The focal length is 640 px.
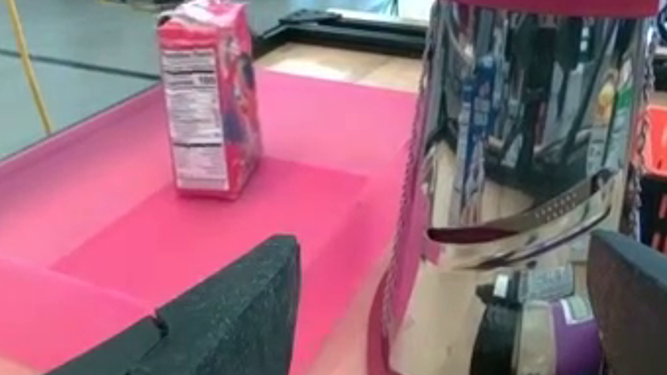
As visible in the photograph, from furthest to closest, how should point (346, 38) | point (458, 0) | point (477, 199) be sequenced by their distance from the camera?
1. point (346, 38)
2. point (477, 199)
3. point (458, 0)

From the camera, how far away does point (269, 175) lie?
471mm

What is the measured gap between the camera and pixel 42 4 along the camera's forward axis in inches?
160.10

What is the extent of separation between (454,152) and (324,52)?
20.54 inches

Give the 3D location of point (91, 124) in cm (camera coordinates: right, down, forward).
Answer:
(-14.6, -3.9, 39.6)

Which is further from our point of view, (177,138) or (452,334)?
(177,138)

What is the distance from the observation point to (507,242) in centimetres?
23.4

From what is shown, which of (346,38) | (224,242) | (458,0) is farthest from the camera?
(346,38)

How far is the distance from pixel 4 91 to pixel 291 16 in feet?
8.076

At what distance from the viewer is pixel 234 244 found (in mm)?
394

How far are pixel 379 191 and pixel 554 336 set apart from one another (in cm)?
13.0

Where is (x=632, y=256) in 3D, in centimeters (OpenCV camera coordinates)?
(4.4, 1.0, 9.0)

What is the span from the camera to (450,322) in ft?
0.860

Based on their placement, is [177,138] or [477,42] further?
[177,138]

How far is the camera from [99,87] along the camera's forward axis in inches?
111.64

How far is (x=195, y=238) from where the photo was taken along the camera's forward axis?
39.9cm

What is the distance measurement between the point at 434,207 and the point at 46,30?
3832 millimetres

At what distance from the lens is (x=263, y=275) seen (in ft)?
0.293

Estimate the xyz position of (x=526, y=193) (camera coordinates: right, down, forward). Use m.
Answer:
(0.069, 0.002, 0.224)

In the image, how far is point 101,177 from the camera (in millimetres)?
408

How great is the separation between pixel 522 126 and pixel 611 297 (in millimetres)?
127

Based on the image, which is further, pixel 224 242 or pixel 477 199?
pixel 224 242

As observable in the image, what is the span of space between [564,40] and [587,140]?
1.48 inches
